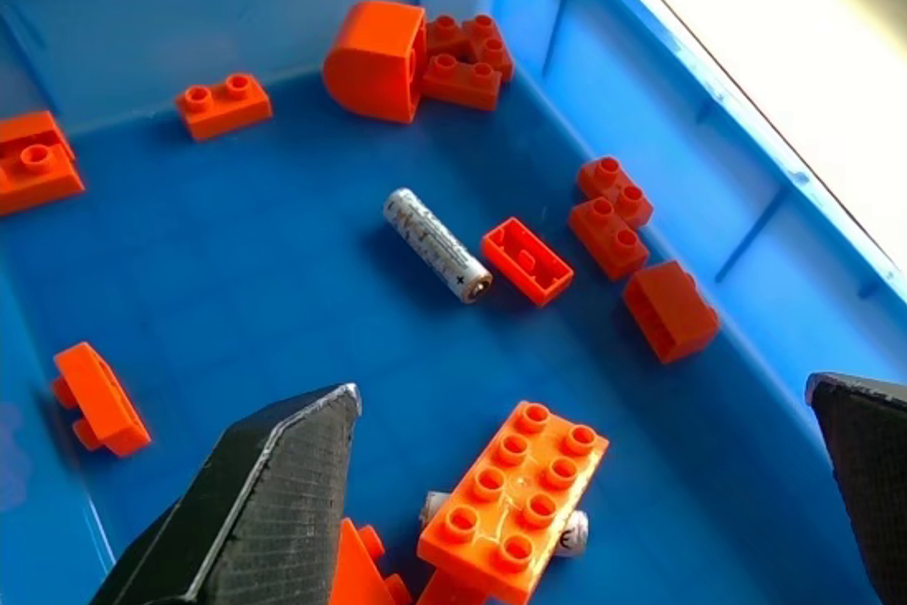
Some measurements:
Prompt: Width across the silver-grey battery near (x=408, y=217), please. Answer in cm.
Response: 1.3 centimeters

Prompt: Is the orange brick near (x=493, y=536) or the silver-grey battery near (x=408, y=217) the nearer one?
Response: the orange brick

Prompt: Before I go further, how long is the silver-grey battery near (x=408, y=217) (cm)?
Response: 4.4 centimeters

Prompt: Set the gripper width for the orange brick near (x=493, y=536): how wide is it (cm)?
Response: 2.7 centimeters

